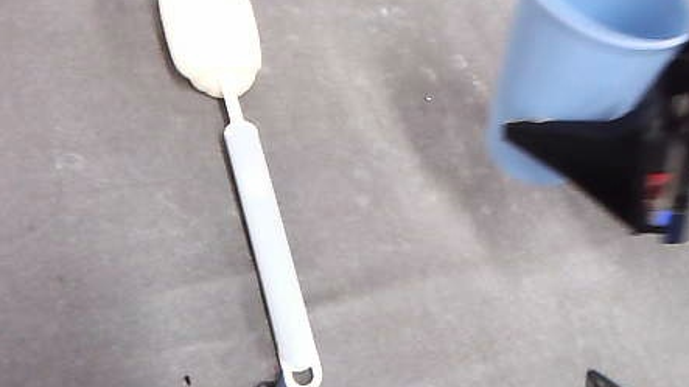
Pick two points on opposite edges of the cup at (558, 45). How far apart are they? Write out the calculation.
True size ~ 7.8 cm
Endpoints: (516, 11), (634, 107)
Size in the image = sqrt((634 - 516)**2 + (107 - 11)**2) = 152 px
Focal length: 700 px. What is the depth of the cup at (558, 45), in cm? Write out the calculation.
Depth = focal length * true size / size in the image = 700 * 7.8 / 152 = 35.9 cm
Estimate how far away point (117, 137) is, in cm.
39.8
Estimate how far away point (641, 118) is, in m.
0.36
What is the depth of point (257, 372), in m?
0.35
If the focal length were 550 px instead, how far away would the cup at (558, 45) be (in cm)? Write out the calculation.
Depth = focal length * true size / size in the image = 550 * 7.8 / 152 = 28.2 cm
